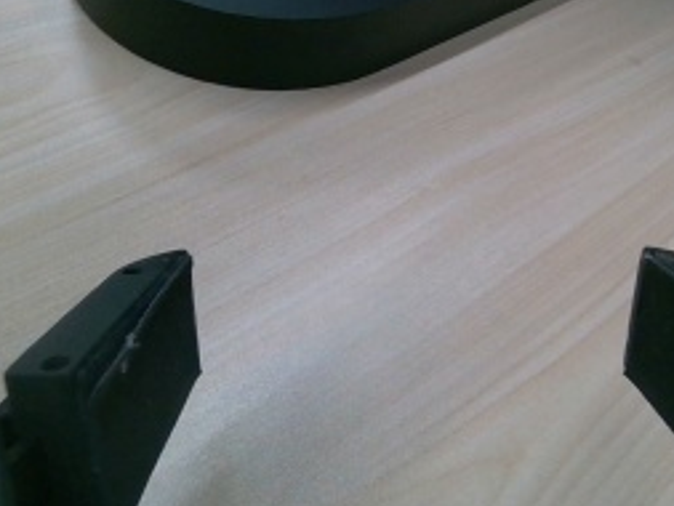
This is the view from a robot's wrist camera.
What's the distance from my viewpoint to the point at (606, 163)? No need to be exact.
approx. 8 in
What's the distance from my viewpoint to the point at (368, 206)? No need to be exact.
approx. 7 in
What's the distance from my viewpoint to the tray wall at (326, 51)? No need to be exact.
approx. 7 in
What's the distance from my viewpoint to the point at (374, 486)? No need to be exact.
approx. 5 in
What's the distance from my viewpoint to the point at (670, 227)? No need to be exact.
approx. 8 in
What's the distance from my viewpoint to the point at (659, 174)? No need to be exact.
approx. 8 in
